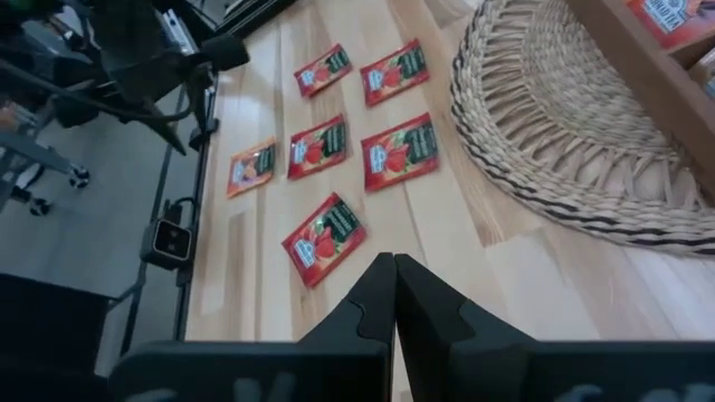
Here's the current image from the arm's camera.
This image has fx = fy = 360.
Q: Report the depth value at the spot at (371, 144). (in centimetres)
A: Approximately 36.9 cm.
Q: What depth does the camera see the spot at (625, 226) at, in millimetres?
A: Around 224 mm.
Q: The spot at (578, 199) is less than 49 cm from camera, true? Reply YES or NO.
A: YES
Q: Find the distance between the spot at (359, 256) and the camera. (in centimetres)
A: That's 31.7 cm.
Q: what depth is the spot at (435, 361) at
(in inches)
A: Estimated at 2.6 in.
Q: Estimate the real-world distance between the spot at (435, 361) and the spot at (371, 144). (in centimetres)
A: Roughly 31.5 cm.
